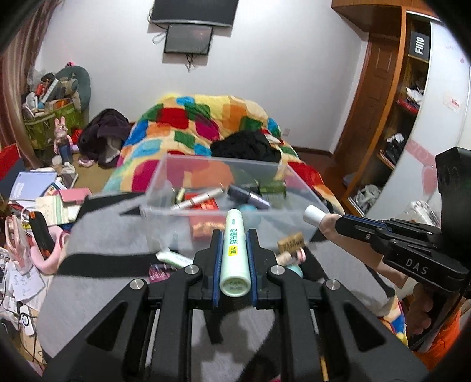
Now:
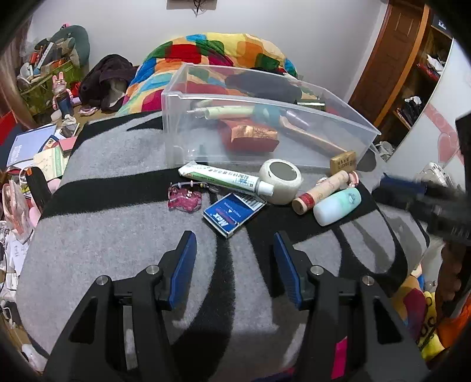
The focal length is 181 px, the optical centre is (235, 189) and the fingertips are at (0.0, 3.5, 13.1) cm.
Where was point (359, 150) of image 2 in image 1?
[310, 229]
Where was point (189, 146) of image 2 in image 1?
[165, 235]
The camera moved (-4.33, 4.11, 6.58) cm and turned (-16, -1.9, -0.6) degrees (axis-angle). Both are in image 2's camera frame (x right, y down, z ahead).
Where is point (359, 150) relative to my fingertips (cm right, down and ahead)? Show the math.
Same point in image 1: (310, 229)
Lens distortion: too large to triangulate
Depth by eye ≈ 19.4 cm
Right of the camera ≈ 16.2 cm
Down from the camera ≈ -5.1 cm
Offset = (right, down, depth) - fingertips = (16.2, -5.1, 19.4) - (0.0, 3.5, 13.1) = (16.2, -8.6, 6.3) cm
Between the fingers? no
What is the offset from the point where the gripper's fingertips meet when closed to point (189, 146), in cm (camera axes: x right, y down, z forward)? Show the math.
Same point in image 1: (165, 235)
Lens distortion: too large to triangulate
Depth by eye ≈ 16.0 cm
Right of the camera ≈ -4.2 cm
Down from the camera ≈ -4.0 cm
Offset = (right, down, depth) - fingertips = (-4.2, -4.0, 16.0) - (0.0, 3.5, 13.1) = (-4.2, -7.5, 2.9) cm
Between the fingers? no
